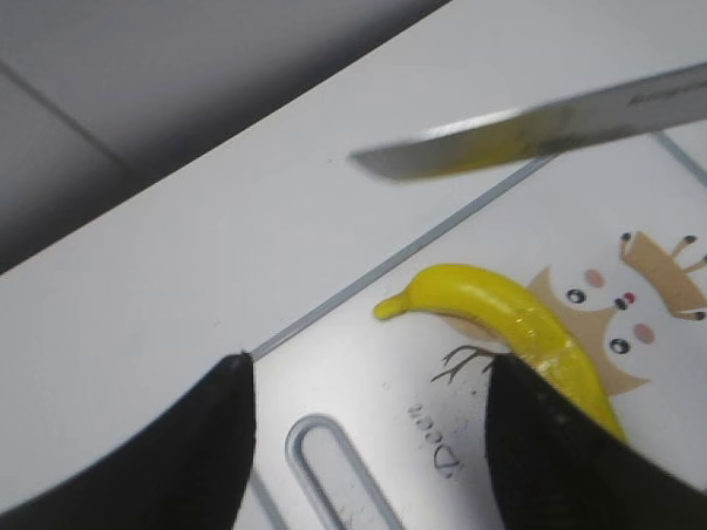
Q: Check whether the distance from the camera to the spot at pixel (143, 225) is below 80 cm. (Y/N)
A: Y
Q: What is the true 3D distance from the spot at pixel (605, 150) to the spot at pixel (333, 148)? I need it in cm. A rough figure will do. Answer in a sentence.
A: The spot at pixel (333, 148) lies at a distance from the spot at pixel (605, 150) of about 19 cm.
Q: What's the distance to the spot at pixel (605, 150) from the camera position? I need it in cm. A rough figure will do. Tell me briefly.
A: The spot at pixel (605, 150) sits 40 cm from the camera.
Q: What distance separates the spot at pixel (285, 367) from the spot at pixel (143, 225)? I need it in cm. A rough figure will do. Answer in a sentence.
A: From the spot at pixel (285, 367) to the spot at pixel (143, 225) it is 16 cm.
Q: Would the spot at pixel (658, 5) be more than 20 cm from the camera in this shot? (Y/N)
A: Y
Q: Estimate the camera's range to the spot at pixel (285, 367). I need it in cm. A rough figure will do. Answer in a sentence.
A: Measured from the camera, the spot at pixel (285, 367) is 39 cm away.
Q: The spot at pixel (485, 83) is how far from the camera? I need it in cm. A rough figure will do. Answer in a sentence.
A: The range from the camera to the spot at pixel (485, 83) is 43 cm.
